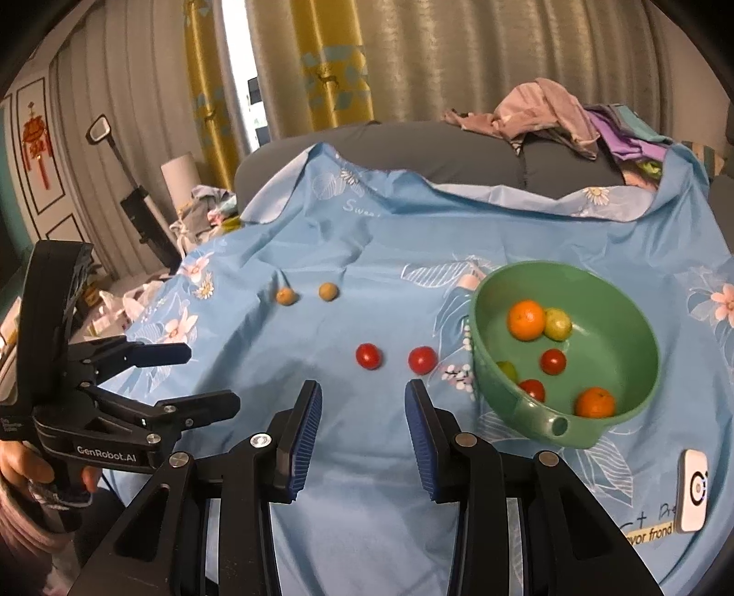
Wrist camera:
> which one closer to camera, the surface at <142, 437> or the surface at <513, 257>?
The surface at <142, 437>
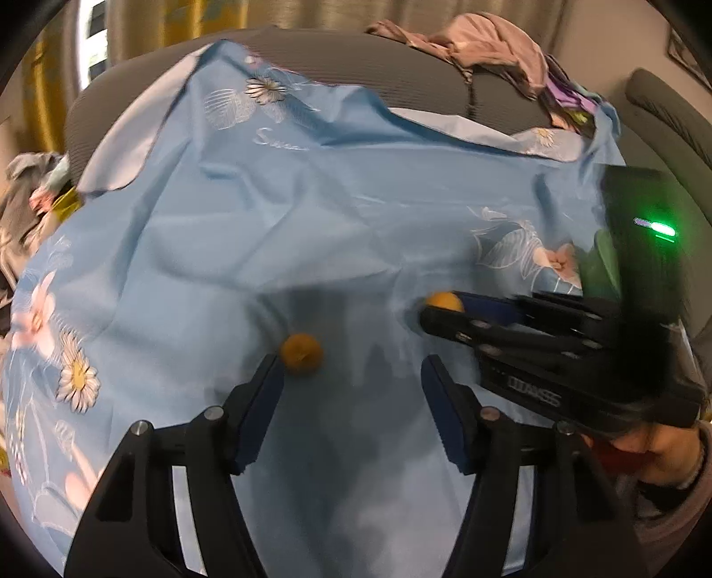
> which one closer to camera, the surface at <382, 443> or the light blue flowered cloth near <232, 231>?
The surface at <382, 443>
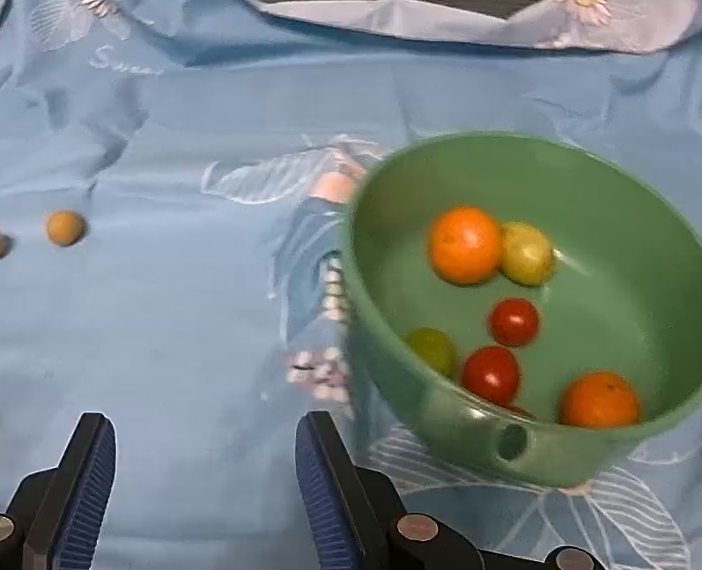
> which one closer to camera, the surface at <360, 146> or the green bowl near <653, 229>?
The green bowl near <653, 229>
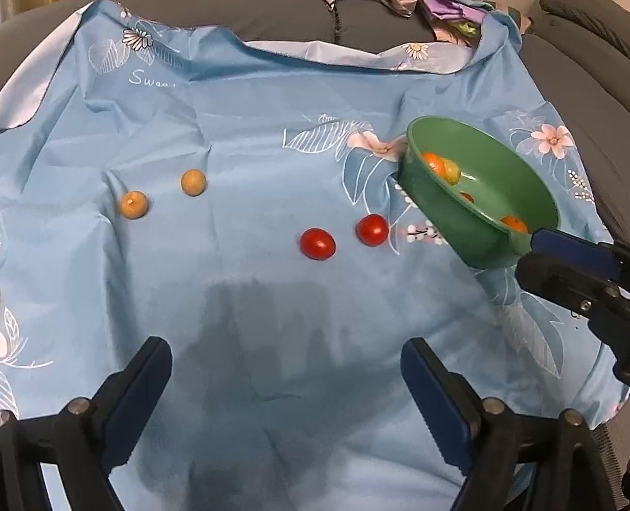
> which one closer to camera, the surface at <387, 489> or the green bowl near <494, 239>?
The surface at <387, 489>
